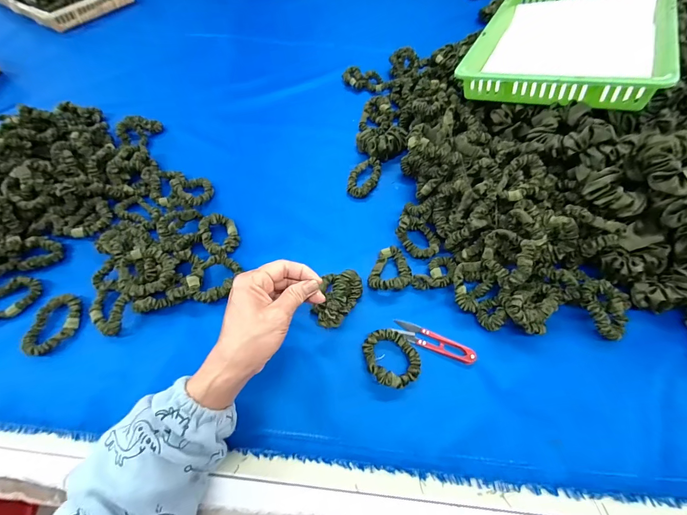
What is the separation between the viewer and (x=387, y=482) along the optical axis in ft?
1.042

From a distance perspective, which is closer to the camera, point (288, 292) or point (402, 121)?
point (288, 292)

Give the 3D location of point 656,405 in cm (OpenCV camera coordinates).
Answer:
(35.4, 16.7, 36.5)

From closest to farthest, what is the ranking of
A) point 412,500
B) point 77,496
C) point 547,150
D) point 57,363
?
point 77,496 → point 412,500 → point 57,363 → point 547,150

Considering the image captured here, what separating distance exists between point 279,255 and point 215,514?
310mm

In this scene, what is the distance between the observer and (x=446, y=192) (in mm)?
442

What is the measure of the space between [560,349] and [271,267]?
36.2cm

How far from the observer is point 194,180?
1.764ft

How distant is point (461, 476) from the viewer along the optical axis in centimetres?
32.0

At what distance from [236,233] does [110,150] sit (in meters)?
0.284

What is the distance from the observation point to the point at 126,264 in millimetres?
432

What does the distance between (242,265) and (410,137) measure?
29.2 cm

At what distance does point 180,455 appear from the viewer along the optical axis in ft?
0.834

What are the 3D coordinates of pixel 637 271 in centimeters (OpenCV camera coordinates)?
(35.9, 1.7, 39.4)

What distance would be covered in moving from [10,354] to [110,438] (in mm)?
257

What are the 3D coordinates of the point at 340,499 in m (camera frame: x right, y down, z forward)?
(-0.003, 0.231, 0.308)

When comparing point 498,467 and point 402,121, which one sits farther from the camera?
point 402,121

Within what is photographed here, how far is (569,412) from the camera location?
0.364m

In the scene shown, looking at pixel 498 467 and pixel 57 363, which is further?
pixel 57 363

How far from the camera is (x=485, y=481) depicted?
31.7cm

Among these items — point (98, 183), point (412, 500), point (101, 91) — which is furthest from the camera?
point (101, 91)

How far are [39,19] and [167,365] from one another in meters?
1.096

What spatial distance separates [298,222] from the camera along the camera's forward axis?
21.45 inches
